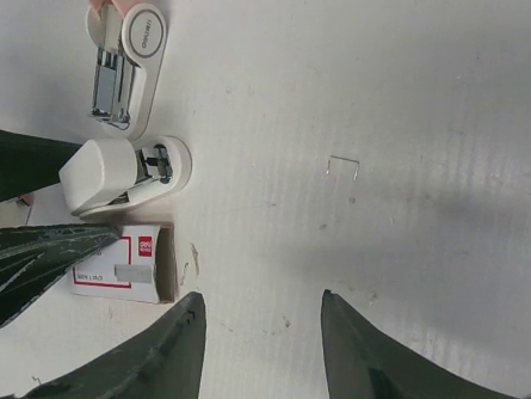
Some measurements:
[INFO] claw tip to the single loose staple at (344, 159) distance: 3 in
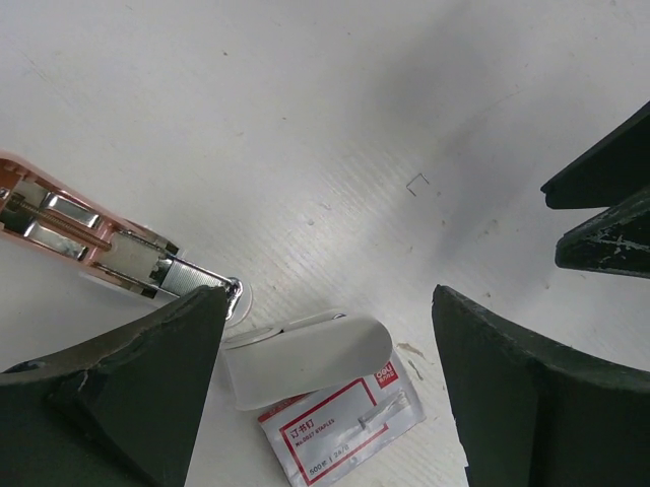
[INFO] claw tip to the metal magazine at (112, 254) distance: 3 in
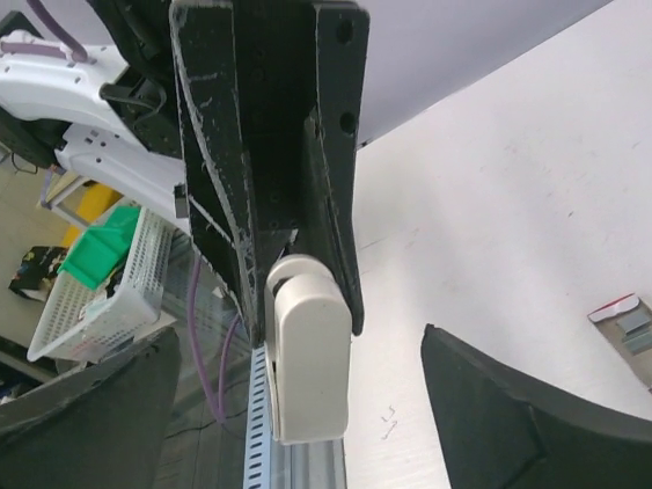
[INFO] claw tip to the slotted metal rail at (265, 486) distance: 15 in
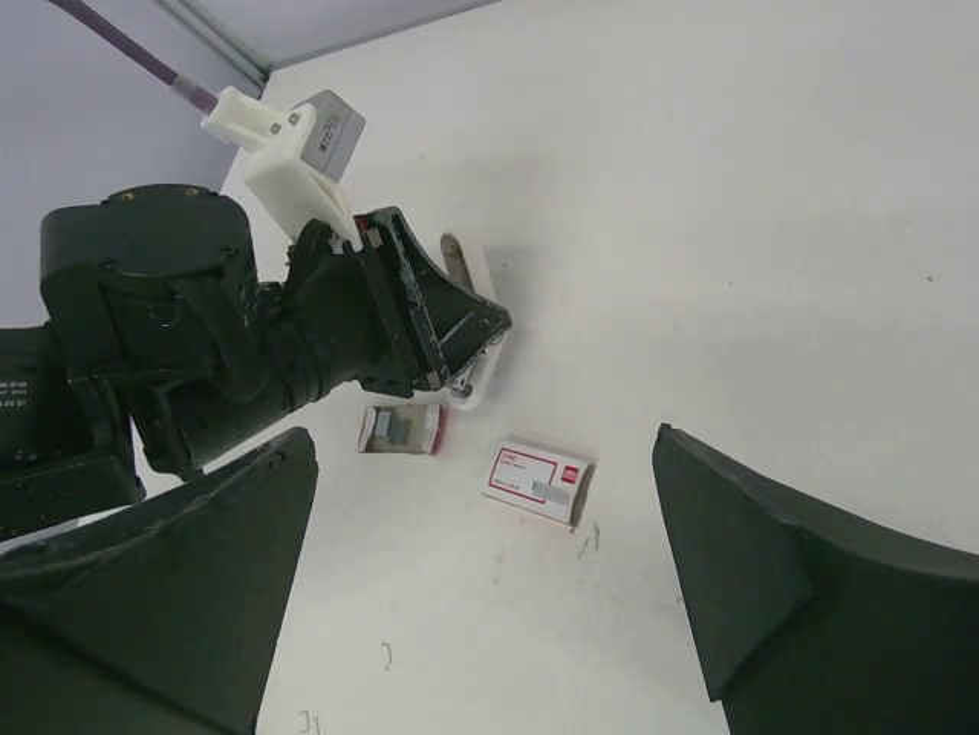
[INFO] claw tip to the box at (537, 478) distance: 9 in
